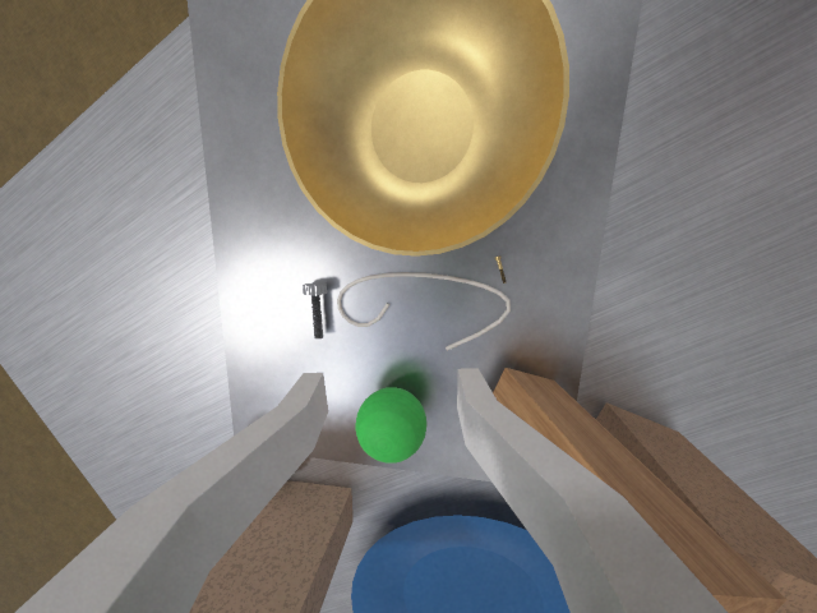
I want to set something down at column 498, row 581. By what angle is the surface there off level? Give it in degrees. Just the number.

0

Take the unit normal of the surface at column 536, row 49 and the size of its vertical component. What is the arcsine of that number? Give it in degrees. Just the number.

35

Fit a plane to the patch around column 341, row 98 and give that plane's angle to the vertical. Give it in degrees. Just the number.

54

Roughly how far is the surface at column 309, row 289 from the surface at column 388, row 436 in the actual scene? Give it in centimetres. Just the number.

12.6

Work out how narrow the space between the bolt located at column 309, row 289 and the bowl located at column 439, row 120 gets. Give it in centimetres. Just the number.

5.7

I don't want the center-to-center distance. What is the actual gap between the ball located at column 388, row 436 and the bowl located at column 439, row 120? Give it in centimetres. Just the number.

10.8

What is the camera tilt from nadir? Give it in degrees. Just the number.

16

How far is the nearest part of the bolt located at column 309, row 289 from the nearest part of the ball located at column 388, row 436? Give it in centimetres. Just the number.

6.2

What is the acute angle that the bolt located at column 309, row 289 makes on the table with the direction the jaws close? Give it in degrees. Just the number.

89

